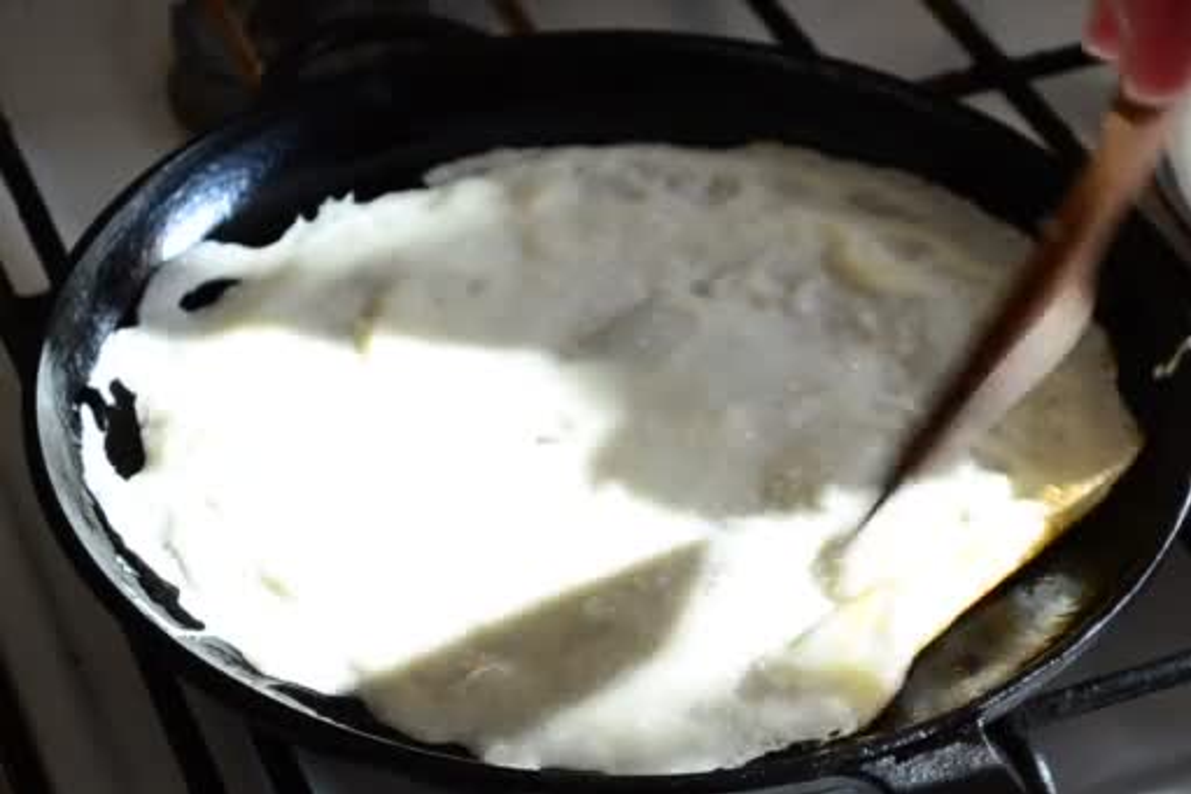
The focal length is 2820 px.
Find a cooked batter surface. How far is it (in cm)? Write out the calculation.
Location: (597, 452)
Edges: (94, 462), (1138, 443)
Apparent size = √((1138 - 94)² + (462 - 443)²) = 1044 px
Actual size ≈ 25.8 cm
Distance = focal length × actual size / apparent size = 2820 × 25.8 / 1044 = 69.7 cm
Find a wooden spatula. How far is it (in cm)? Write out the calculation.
Location: (1040, 299)
Edges: (863, 522), (1161, 112)
Apparent size = √((1161 - 863)² + (522 - 112)²) = 507 px
Actual size ≈ 11.2 cm
Distance = focal length × actual size / apparent size = 2820 × 11.2 / 507 = 62.3 cm
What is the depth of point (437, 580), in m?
0.664
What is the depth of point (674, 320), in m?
0.730
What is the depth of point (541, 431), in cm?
69.9
